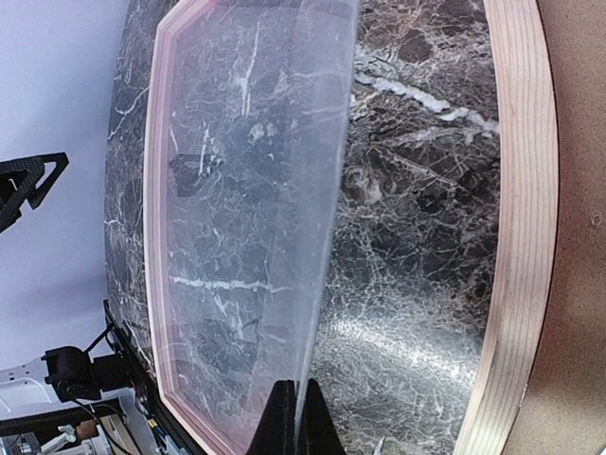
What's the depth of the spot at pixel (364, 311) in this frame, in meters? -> 0.147 m from the camera.
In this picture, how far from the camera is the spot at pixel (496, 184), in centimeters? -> It's roughly 10.1 cm from the lens.
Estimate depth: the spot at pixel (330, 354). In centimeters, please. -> 16.3 cm or so.
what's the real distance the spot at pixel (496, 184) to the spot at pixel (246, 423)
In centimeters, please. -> Close to 24.4 cm.
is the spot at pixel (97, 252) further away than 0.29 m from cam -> Yep
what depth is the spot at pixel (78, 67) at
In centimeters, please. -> That's 49.9 cm.
